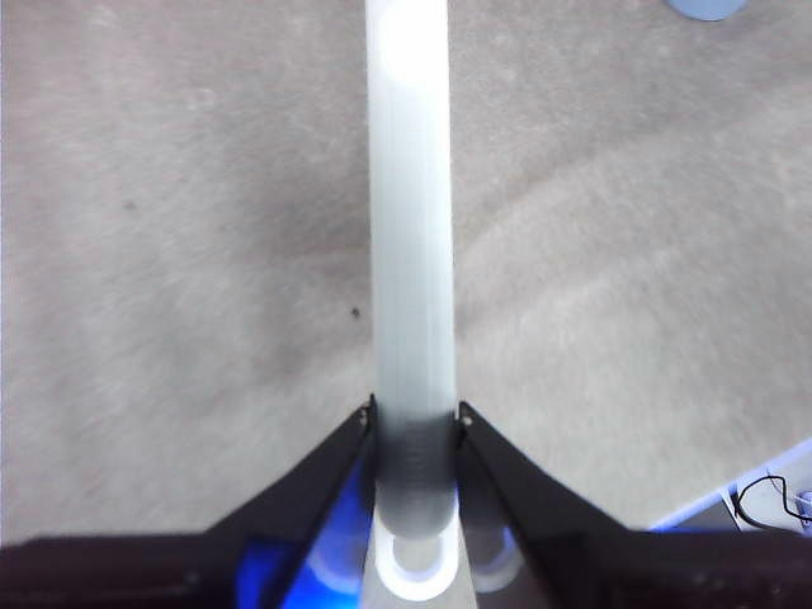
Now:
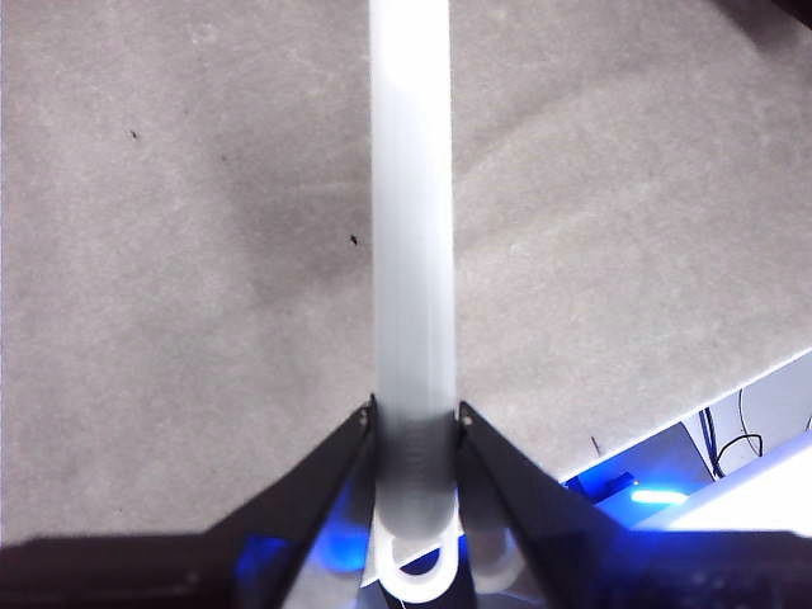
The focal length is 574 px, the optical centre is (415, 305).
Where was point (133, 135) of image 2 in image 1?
[128, 205]
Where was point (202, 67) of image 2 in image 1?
[200, 134]
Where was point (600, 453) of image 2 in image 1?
hidden
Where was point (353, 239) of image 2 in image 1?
[355, 312]
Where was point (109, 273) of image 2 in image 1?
[101, 352]
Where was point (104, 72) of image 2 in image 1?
[99, 140]
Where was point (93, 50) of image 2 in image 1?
[88, 116]
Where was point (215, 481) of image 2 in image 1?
hidden
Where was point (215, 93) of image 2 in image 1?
[213, 160]
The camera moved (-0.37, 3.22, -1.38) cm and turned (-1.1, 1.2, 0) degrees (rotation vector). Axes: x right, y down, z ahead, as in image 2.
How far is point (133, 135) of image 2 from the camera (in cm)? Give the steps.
Same point in image 1: (128, 205)
Lens distortion: small
Corrected for the turn = (128, 205) rotated by (1.1, -1.2, 0) degrees = (112, 192)
Disparity in y = 192 - 135 = 57 px
Pixels from centre = 192 - 305 = -113 px
Depth = (focal length * move down - pixels from centre * move ahead) / disparity = (574 * 3.22 - (-113) * (-1.38)) / 57 = (1848.28 - 155.94) / 57 = 1692.34 / 57 = 29.7 cm
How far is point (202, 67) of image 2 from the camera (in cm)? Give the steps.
Same point in image 1: (200, 134)
Lens distortion: small
Corrected for the turn = (200, 134) rotated by (1.1, -1.2, 0) degrees = (185, 120)
Disparity in y = 120 - 67 = 53 px
Pixels from centre = 120 - 305 = -185 px
Depth = (focal length * move down - pixels from centre * move ahead) / disparity = (574 * 3.22 - (-185) * (-1.38)) / 53 = (1848.28 - 255.3) / 53 = 1592.98 / 53 = 30.1 cm
